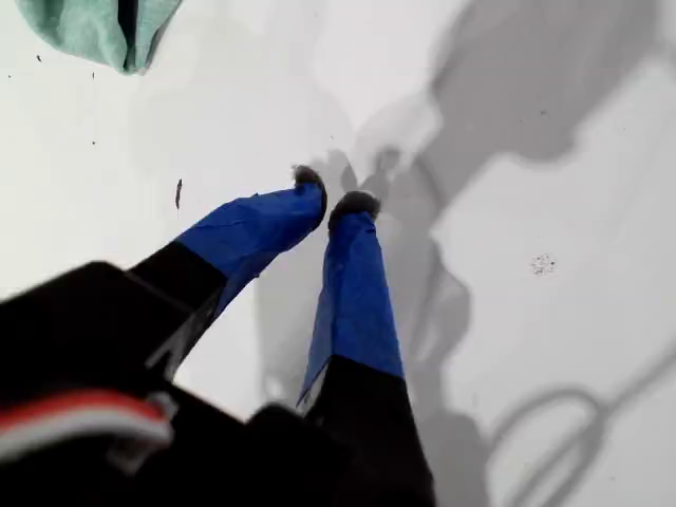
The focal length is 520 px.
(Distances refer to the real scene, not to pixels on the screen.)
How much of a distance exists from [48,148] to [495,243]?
20.7 centimetres

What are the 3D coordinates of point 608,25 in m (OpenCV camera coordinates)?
(0.080, -0.067, 0.153)

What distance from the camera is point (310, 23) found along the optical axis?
0.614ft

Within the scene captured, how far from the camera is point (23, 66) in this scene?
243 millimetres

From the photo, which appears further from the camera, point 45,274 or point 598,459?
point 45,274

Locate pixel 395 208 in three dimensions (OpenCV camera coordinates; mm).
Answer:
(22, -16, 187)

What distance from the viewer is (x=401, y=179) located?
18.4 cm

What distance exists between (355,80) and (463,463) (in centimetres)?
14.5

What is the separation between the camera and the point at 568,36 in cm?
15.7

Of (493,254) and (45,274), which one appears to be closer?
(493,254)

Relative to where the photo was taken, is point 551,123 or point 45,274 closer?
point 551,123

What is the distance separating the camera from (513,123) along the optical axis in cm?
16.7

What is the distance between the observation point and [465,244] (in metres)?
0.179

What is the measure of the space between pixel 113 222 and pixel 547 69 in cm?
18.9

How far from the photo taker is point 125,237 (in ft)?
0.779

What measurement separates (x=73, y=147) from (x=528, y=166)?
0.198 meters

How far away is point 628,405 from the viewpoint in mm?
168

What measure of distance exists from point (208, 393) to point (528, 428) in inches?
5.36

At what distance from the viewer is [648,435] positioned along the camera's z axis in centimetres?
16.8

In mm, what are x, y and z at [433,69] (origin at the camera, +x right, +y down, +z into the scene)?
(33, -62, 174)
